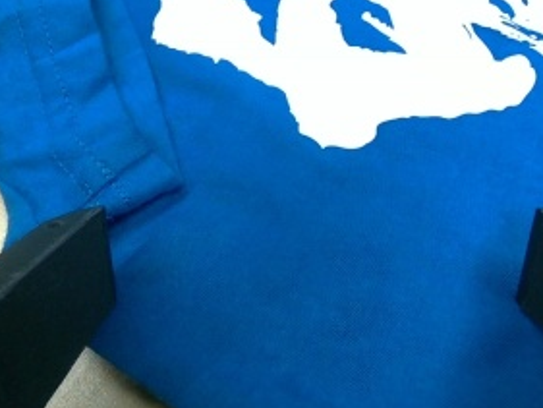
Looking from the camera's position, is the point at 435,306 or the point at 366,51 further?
the point at 366,51

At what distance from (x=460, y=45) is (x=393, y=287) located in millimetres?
82

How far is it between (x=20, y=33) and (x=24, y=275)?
8.8 cm

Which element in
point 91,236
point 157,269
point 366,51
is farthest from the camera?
point 366,51

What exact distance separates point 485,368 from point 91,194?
0.097 m

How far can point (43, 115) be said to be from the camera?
11.0cm

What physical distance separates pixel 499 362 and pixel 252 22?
11.5 centimetres

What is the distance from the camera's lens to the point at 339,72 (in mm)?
123

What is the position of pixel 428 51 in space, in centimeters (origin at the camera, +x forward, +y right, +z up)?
(12.8, 4.9, 4.8)

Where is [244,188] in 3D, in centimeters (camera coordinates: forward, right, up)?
(10.7, -0.7, 0.4)

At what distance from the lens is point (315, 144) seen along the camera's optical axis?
112 mm

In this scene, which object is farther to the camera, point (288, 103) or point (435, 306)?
point (288, 103)

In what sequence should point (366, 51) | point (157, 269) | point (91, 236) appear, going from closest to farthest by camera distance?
point (91, 236), point (157, 269), point (366, 51)

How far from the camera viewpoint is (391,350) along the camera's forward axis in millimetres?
90

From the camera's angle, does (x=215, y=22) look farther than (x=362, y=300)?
Yes

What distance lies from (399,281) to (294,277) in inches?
0.95

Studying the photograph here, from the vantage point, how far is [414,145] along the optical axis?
0.111m

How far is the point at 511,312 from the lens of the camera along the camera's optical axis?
0.091 m

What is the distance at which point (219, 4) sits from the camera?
136mm

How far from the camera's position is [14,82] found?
11.2 centimetres

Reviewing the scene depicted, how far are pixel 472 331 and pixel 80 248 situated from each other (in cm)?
8.2

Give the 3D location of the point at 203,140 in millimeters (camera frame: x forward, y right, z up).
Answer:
(113, -18, 17)

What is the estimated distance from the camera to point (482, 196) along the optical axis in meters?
0.105
